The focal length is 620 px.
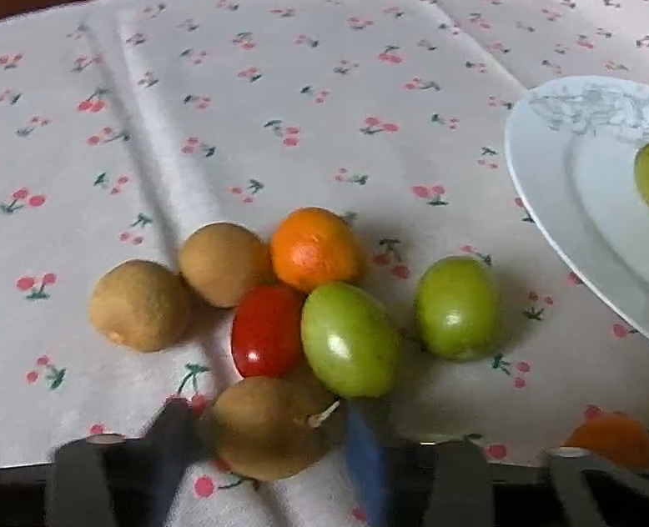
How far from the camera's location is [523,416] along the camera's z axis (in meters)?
0.185

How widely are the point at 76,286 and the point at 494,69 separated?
0.251 metres

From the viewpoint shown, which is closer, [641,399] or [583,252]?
[641,399]

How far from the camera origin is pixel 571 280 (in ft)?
0.744

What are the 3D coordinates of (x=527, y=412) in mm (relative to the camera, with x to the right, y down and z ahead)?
(65, 47, 186)

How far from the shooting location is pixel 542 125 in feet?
0.906

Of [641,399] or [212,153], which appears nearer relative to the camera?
[641,399]

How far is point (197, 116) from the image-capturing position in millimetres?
267

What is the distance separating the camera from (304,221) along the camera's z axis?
0.638ft

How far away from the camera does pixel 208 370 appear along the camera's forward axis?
0.183m

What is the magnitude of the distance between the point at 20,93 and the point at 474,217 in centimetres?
21.7

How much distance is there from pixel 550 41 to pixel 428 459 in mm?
348

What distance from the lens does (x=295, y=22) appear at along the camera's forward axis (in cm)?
33.4

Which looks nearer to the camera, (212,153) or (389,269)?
(389,269)

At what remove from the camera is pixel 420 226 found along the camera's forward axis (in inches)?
9.35

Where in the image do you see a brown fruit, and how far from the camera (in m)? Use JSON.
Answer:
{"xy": [269, 429], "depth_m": 0.143}

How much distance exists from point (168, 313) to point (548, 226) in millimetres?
140

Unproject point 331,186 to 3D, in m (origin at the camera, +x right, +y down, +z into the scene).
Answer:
(0.003, -0.031, 0.246)
